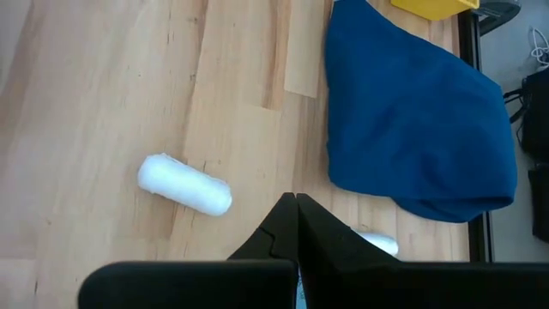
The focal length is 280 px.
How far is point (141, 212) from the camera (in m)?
0.23
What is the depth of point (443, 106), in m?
0.30
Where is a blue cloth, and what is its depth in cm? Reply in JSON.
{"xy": [421, 129], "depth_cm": 28.8}
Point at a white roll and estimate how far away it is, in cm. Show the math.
Pixel: (185, 185)
Edge pixels: (140, 165), (229, 206)
Span in pixels = √((229 − 140)² + (206 − 165)²) = 98 px
Physical span ≈ 7.9 cm
Depth = focal length × physical span ÷ span in pixels = 280 × 7.9 ÷ 98 = 22.6 cm
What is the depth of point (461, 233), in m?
0.37
